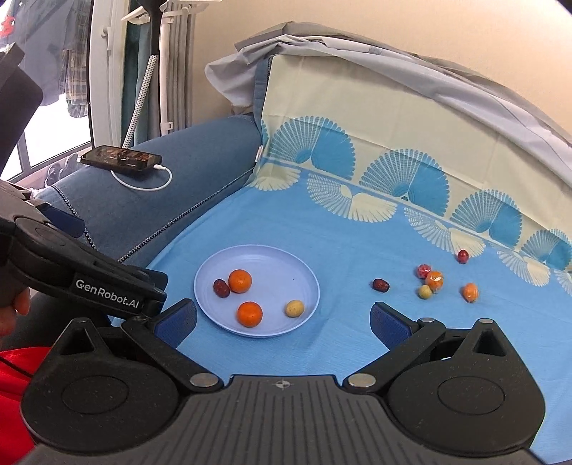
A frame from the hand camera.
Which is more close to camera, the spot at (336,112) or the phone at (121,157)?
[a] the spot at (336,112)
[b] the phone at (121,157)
b
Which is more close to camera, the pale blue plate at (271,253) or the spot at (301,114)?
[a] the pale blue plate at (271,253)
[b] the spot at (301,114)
a
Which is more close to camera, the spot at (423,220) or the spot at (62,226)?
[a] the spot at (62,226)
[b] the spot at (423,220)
a
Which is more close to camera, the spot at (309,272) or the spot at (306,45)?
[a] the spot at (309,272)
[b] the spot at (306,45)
a
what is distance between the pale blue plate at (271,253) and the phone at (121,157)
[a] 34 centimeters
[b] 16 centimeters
a
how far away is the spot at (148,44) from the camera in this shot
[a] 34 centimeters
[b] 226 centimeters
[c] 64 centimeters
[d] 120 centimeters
c
